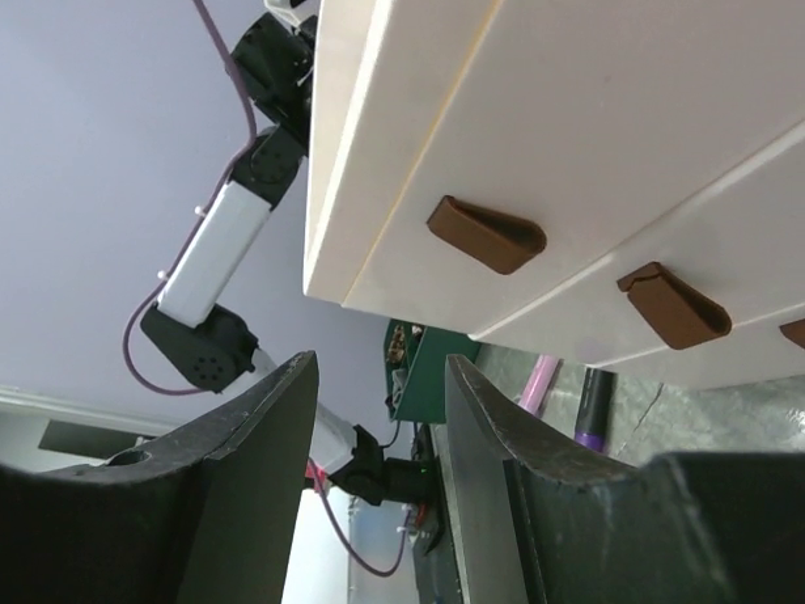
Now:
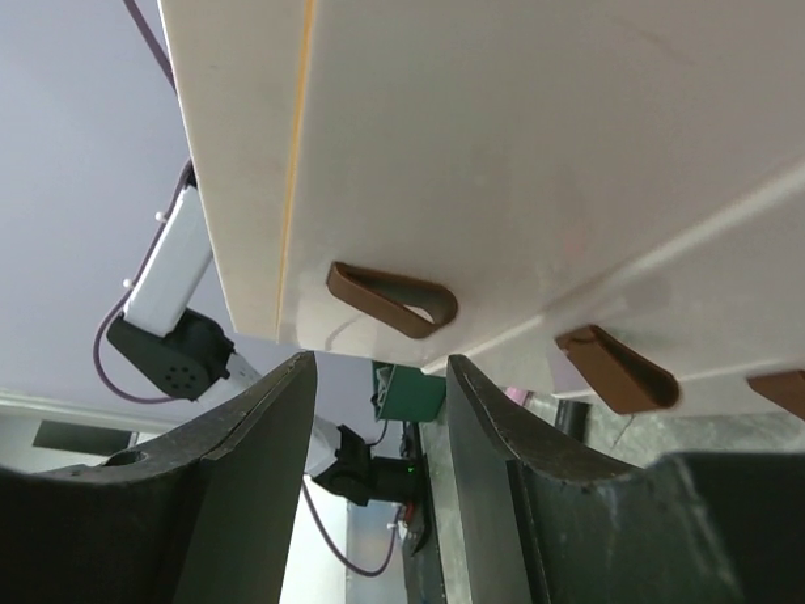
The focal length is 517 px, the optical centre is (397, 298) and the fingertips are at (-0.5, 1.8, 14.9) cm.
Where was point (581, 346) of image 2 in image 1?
[645, 284]
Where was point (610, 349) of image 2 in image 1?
[673, 284]
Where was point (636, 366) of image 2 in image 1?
[695, 301]
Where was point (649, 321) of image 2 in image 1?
[705, 260]
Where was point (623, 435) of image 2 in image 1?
[648, 413]
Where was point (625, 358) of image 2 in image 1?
[685, 293]
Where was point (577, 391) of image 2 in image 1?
[617, 355]
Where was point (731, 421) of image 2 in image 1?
[755, 387]
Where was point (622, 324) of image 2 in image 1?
[681, 262]
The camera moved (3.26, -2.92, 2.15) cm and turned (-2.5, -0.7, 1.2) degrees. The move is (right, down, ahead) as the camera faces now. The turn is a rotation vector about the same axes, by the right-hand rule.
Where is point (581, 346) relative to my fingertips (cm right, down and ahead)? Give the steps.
Same point in image 1: (645, 284)
Lens distortion: small
Without the rotation = (645, 284) rotated by (2.5, 0.7, -1.2) degrees = (653, 256)
Disparity in y = 256 - 346 = -90 px
Pixels from centre = 256 - 298 = -42 px
Depth = (focal length × move down - pixels from centre × move ahead) / disparity = (517 × (-2.92) - (-42) × 2.15) / (-90) = (-1509.64 - (-90.3)) / (-90) = -1419.34 / (-90) = 15.8 cm
Right of the camera = (x - centre x) × depth / focal length = (581 - 397) × 15.8 / 517 = 5.6 cm
Down from the camera = (y - centre y) × depth / focal length = (346 - 298) × 15.8 / 517 = 1.5 cm
Offset = (right, down, depth) - fingertips = (5.6, 1.5, 15.8) - (-0.5, 1.8, 14.9) = (6.1, -0.3, 0.9) cm
Between the fingers? no
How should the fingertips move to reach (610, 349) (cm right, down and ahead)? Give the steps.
Same point in image 1: (673, 284)
Lens distortion: small
Without the rotation = (673, 284) rotated by (2.5, 0.7, -1.2) degrees = (681, 255)
Disparity in y = 255 - 349 = -94 px
Pixels from centre = 255 - 298 = -43 px
Depth = (focal length × move down - pixels from centre × move ahead) / disparity = (517 × (-2.92) - (-43) × 2.15) / (-94) = (-1509.64 - (-92.45)) / (-94) = -1417.19 / (-94) = 15.1 cm
Right of the camera = (x - centre x) × depth / focal length = (610 - 397) × 15.1 / 517 = 6.2 cm
Down from the camera = (y - centre y) × depth / focal length = (349 - 298) × 15.1 / 517 = 1.5 cm
Offset = (right, down, depth) - fingertips = (6.2, 1.5, 15.1) - (-0.5, 1.8, 14.9) = (6.7, -0.3, 0.2) cm
Between the fingers? no
